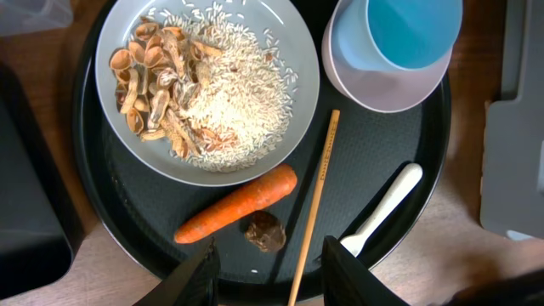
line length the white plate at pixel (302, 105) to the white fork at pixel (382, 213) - 15.5cm
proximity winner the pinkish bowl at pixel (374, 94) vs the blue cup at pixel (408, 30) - the blue cup
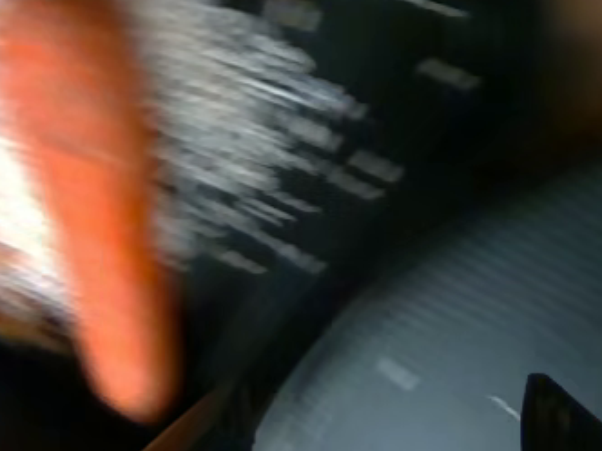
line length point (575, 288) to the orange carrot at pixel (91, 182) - 15.1cm
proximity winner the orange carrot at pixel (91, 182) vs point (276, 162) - the orange carrot at pixel (91, 182)
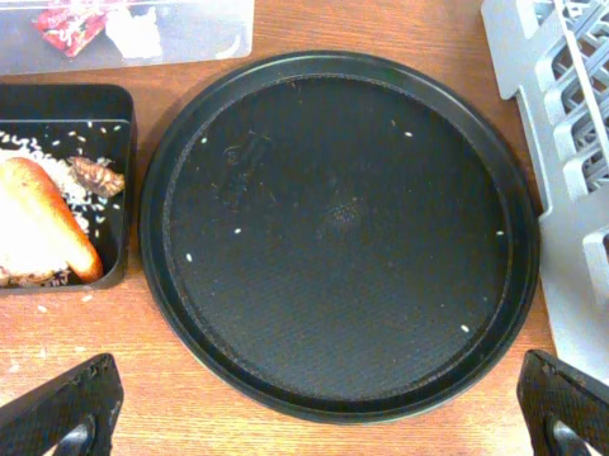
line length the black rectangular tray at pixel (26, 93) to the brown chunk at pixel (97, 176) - 10.5cm
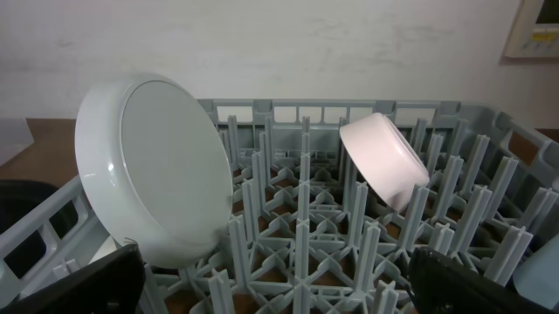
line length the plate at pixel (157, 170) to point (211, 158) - 8.7cm
